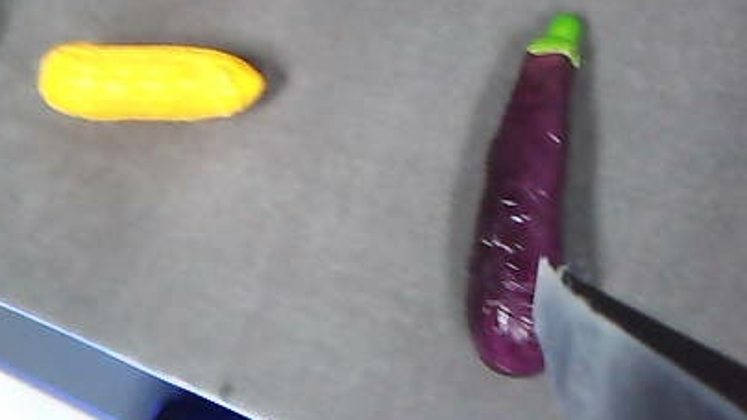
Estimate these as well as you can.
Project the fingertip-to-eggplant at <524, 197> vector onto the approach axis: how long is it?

20.5 cm.

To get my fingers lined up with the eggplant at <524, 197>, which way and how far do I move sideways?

11.3 cm to the right.

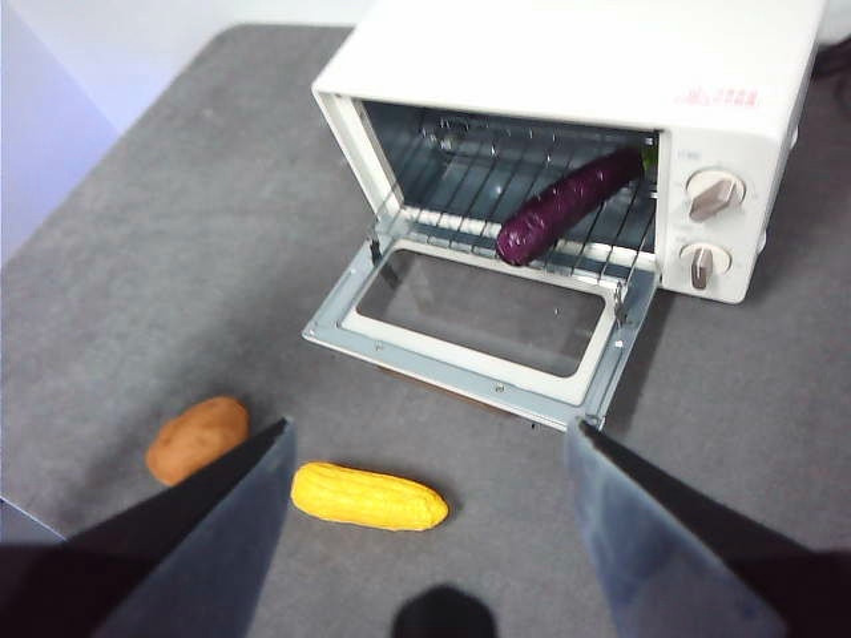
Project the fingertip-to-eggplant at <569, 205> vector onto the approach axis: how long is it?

35.7 cm.

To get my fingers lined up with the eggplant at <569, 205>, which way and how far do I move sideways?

10.6 cm to the right.

